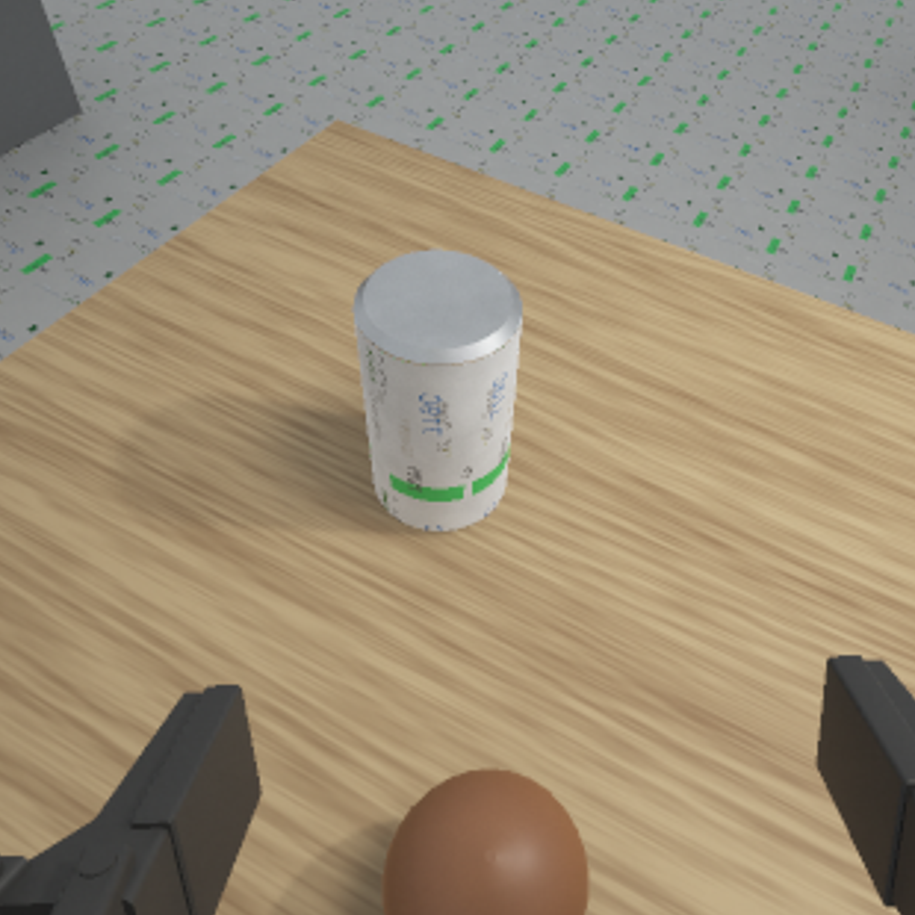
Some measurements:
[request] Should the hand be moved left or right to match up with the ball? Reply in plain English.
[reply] left
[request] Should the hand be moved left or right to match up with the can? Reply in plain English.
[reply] left
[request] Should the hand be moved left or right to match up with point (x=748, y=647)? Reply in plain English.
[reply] right
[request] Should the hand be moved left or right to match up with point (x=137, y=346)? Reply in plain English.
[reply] left
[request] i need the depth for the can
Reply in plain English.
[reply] I'd say 30.4 centimetres.
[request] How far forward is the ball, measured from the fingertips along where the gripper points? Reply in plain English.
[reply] 5.5 centimetres in the pointing direction.
